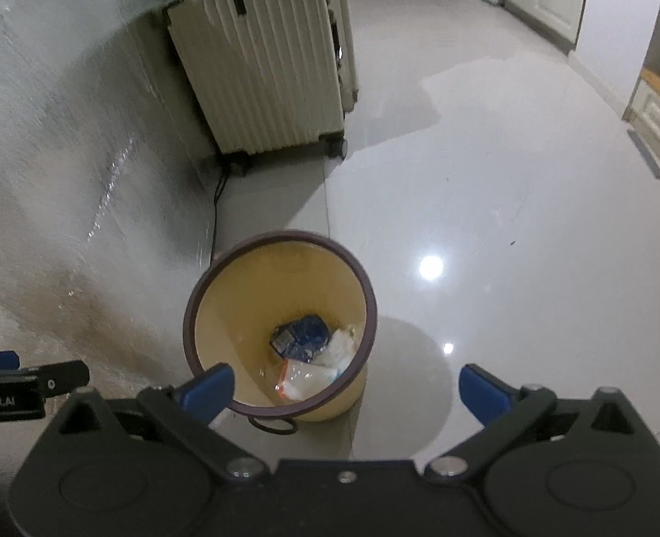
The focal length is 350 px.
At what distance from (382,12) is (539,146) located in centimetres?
141.1

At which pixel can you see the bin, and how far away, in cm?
[248, 293], 54.0 cm

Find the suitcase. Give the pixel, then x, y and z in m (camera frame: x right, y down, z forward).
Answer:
(258, 64), at (-0.167, -0.462, 0.682)

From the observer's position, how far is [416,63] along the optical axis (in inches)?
46.86

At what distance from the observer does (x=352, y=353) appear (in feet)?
2.016

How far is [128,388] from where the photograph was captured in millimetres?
424

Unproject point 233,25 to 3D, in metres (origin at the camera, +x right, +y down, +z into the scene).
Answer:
(-0.212, -0.517, 0.586)

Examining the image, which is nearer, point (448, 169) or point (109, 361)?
point (109, 361)

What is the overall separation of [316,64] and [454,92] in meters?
0.598

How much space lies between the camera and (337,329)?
63.5 cm

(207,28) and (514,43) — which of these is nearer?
(207,28)

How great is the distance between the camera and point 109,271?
1.383 feet

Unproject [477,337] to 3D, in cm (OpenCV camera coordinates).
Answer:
(28.3, 13.1, 61.6)

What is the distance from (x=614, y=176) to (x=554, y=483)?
44.58 inches

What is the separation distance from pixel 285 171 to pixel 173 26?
0.502 meters

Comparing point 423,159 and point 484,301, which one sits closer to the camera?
point 484,301

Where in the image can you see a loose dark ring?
(275, 425)

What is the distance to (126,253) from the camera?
46.7cm

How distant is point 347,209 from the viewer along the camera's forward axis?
0.828 meters

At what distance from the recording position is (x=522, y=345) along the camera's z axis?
0.589 m
